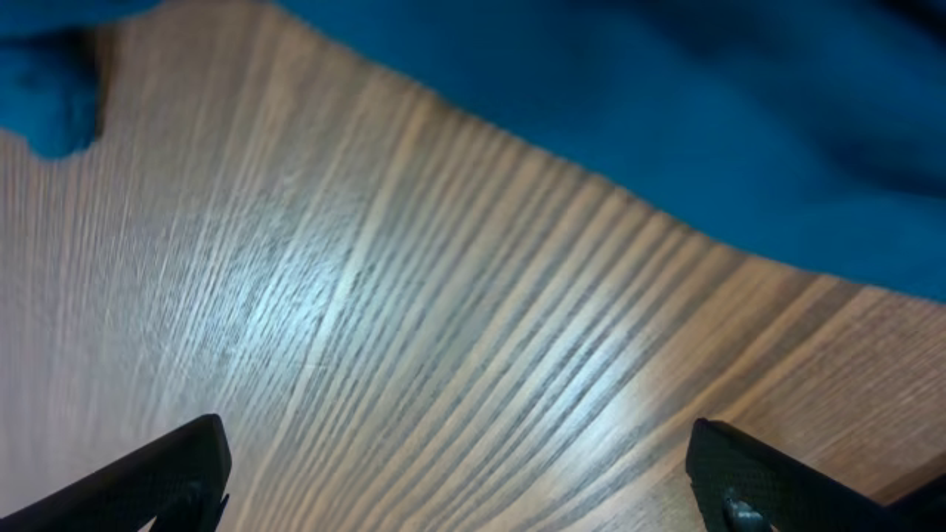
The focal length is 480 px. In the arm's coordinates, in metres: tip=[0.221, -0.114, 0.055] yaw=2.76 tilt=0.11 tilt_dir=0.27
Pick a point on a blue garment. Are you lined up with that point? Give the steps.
Blue garment: at (754, 108)
Going straight down, the gripper lands at: (487, 274)
Offset right in the picture: about 0.060 m
Offset up in the picture: about 0.057 m
Picture right, in the arm's axes = (cos(yaw), sin(yaw)) = (cos(2.76), sin(2.76)) = (-0.928, 0.372)
Picture up, in the arm's axes = (-sin(yaw), cos(yaw)) = (-0.372, -0.928)
Move = offset right * picture right + offset up * picture up = 0.060 * (-0.928, 0.372) + 0.057 * (-0.372, -0.928) = (-0.077, -0.031) m
New position = tip + move = (0.221, -0.114) + (-0.077, -0.031) = (0.144, -0.145) m
Distance to move = sqrt((-0.077)^2 + (-0.031)^2) = 0.083 m
Lined up (within 0.02 m)? 0.083 >= 0.02, so no
